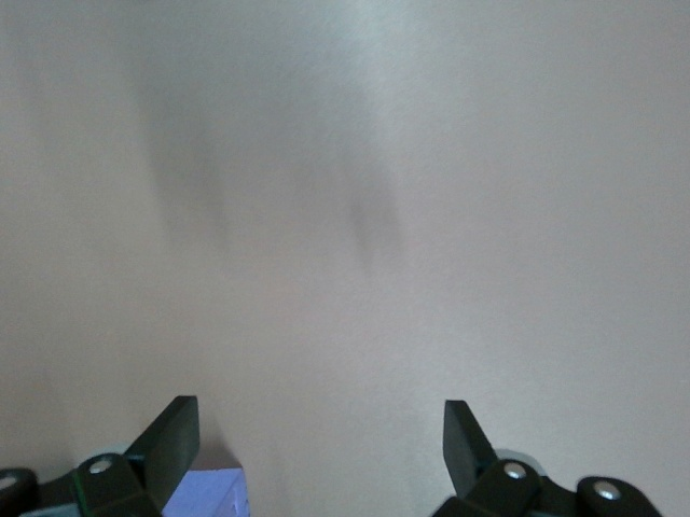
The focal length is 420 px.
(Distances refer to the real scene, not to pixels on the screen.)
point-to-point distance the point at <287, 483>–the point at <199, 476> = 63 millimetres
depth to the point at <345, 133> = 293 millimetres
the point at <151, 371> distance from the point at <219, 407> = 57 millimetres
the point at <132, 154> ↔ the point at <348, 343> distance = 208 millimetres
